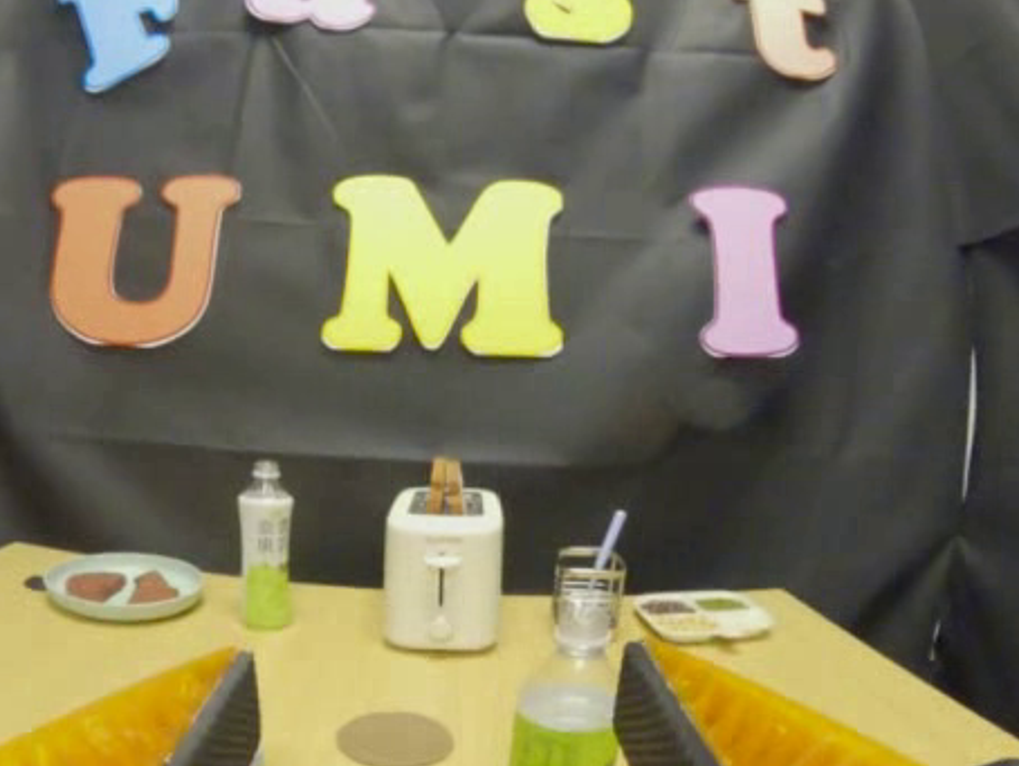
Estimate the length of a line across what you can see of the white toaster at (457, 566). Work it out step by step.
Real size ≈ 12.0 cm
Edge pixels: (384, 566), (499, 566)
Apparent size = 499 − 384 = 115 px
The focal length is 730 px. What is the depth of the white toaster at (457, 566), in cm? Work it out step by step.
Distance from the camera = focal length × real size / apparent size = 730 × 12.0 / 115 = 76.2 cm
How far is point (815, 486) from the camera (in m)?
1.028
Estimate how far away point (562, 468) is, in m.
1.026
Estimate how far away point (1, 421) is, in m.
0.990
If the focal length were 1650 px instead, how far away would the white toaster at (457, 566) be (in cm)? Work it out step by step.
Distance from the camera = focal length × real size / apparent size = 1650 × 12.0 / 115 = 172.2 cm
